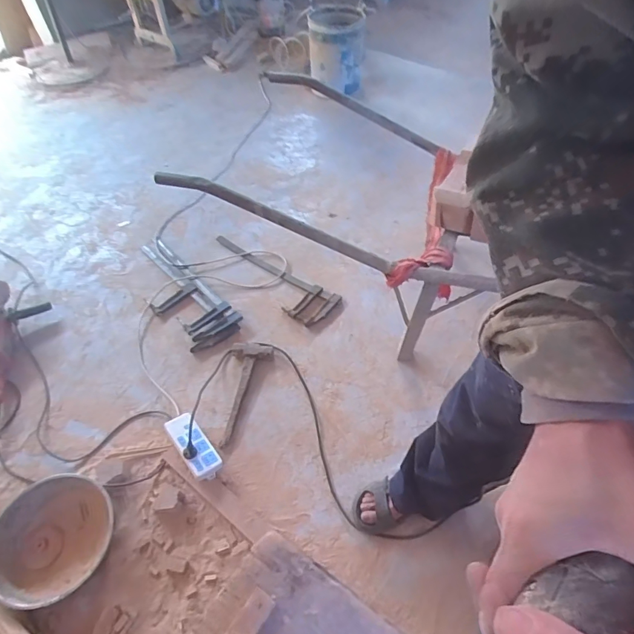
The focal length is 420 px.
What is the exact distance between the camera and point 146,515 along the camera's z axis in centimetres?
106.3

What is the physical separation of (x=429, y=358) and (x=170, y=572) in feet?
3.059

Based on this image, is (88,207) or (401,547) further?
(88,207)

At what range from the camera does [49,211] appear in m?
1.750

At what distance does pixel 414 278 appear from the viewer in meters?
1.085

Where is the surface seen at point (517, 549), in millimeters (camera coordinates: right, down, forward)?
(115, 133, 242)

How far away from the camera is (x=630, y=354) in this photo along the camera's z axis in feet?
0.794

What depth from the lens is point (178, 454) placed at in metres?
1.134

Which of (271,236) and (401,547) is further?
(271,236)

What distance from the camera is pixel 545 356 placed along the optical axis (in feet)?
0.851

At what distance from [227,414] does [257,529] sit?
1.102ft

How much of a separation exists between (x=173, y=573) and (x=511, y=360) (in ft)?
3.331

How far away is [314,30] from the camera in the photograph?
2027 mm

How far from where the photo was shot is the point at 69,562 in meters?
0.998

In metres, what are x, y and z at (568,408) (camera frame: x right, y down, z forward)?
(0.152, 0.055, 0.255)

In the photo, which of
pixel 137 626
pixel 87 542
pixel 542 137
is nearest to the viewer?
pixel 542 137

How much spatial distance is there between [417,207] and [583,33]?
66.52 inches

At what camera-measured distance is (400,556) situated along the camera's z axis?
100.7 cm

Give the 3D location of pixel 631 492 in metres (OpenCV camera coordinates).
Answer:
(0.164, 0.091, 0.221)

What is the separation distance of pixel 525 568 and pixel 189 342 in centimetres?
123.6

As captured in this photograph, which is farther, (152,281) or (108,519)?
(152,281)

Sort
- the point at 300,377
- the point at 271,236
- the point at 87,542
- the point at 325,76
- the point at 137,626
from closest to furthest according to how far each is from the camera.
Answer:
1. the point at 137,626
2. the point at 87,542
3. the point at 300,377
4. the point at 271,236
5. the point at 325,76

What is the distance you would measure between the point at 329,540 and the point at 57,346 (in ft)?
3.360
